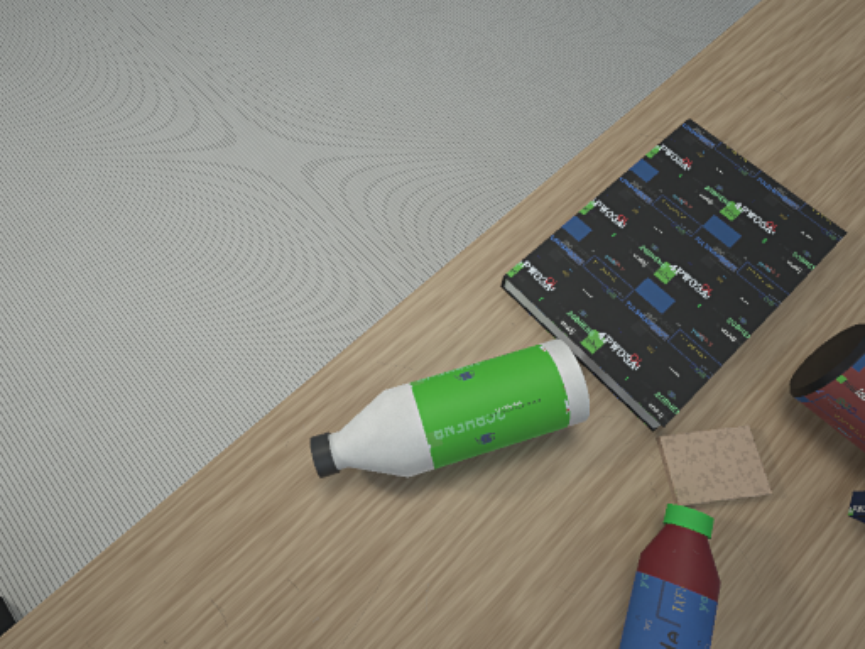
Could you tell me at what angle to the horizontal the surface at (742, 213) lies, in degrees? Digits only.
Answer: 0
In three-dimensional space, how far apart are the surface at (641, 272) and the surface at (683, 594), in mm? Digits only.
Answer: 238
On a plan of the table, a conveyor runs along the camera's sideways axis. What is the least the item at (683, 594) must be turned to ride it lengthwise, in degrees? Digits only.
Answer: 69
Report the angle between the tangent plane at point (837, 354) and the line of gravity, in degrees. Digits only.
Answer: 1
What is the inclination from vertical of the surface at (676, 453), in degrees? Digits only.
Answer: 89
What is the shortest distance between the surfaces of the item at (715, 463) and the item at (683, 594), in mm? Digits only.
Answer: 5
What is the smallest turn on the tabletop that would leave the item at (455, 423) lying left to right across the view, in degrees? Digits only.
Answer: 17
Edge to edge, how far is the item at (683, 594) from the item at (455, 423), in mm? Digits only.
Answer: 78
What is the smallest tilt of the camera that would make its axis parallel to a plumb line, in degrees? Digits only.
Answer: 21
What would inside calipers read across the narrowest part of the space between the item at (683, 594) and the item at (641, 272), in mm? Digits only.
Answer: 55
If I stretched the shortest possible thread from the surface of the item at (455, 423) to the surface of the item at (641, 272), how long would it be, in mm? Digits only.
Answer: 17
